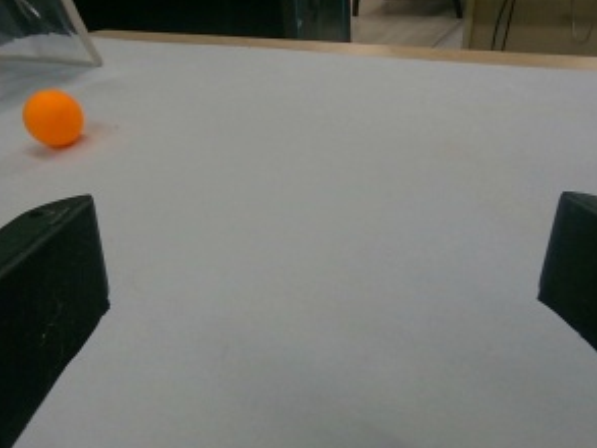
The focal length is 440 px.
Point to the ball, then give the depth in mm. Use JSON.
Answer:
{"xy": [51, 119], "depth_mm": 307}

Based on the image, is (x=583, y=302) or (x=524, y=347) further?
(x=524, y=347)

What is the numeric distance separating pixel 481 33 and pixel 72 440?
5.423ft

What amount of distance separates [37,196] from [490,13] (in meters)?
1.545

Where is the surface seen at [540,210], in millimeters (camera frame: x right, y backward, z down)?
(116, -212, -6)

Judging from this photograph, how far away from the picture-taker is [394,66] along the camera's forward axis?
38.9 cm

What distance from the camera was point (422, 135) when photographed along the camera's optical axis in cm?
28.4

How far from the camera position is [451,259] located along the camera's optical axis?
0.193 meters

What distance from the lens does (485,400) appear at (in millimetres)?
142

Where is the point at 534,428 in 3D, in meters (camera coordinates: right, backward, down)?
(0.071, -0.134, 0.061)

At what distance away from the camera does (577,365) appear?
5.83 inches

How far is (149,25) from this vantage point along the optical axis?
3.801 feet

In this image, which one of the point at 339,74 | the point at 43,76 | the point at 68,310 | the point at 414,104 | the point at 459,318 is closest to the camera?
the point at 68,310

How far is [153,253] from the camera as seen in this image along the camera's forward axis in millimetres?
217

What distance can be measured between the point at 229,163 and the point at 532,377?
201mm

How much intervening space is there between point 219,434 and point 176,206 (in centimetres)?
13.8

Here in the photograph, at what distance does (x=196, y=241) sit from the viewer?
0.727ft

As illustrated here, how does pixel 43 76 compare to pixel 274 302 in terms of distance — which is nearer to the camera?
pixel 274 302
